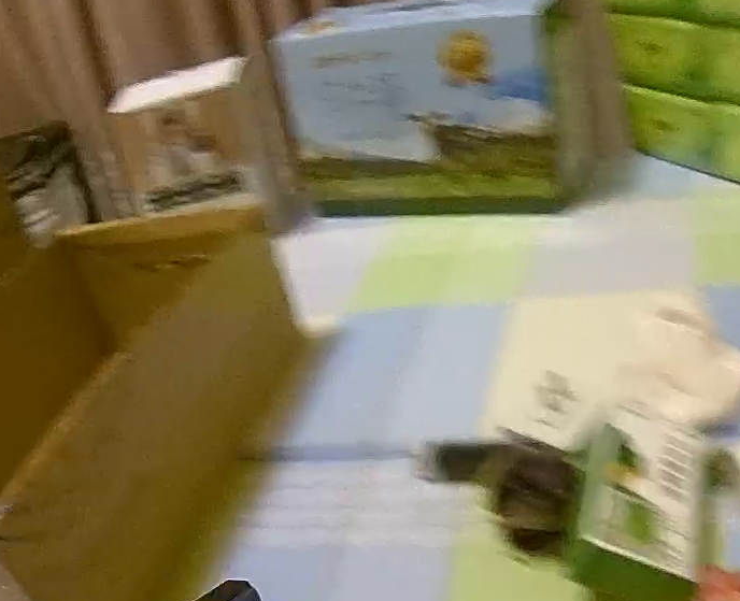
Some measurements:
Out of point (148, 523) and point (381, 237), which is closer in?
Point (148, 523).
Tell me how far into the scene point (43, 233) sits, measured from the camera.
171 centimeters.
I want to know how far point (148, 523) is from point (271, 197).
46 centimeters.
Could you estimate how far point (558, 334) is from the camera?
59 centimeters.
Find the distance between point (34, 583) and the camera.
35 centimeters.
Quick check: how far is point (381, 237) from point (558, 334)?
27 centimeters.
For this image, determine the depth of point (370, 219).
85 centimeters.
Range to point (271, 197)?
85 centimeters.
